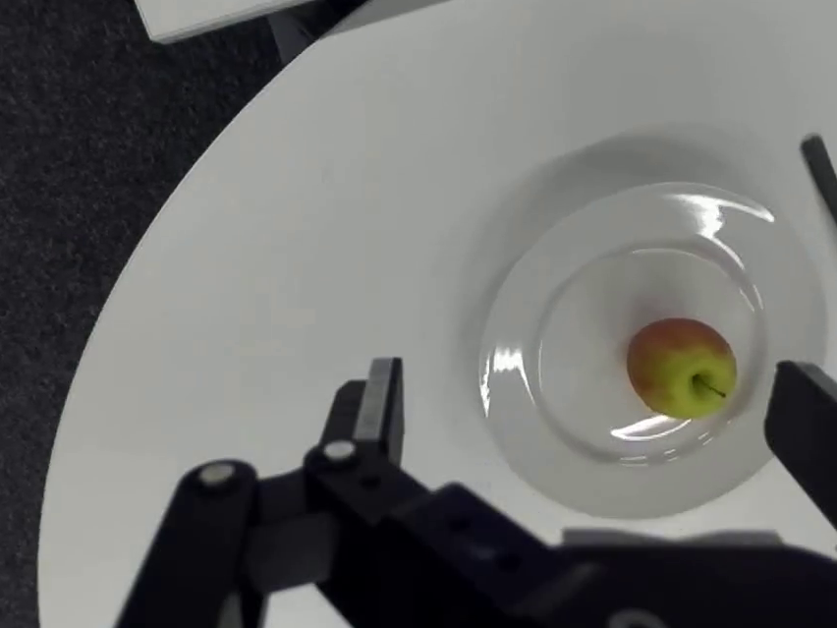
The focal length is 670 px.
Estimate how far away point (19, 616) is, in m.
1.34
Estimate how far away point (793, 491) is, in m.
0.55
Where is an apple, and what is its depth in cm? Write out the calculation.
Location: (680, 369)
Edges: (627, 368), (736, 368)
Apparent span = 736 − 627 = 109 px
Actual span ≈ 6.7 cm
Distance = focal length × actual span ÷ apparent span = 670 × 6.7 ÷ 109 = 41.2 cm
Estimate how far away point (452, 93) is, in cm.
43.3
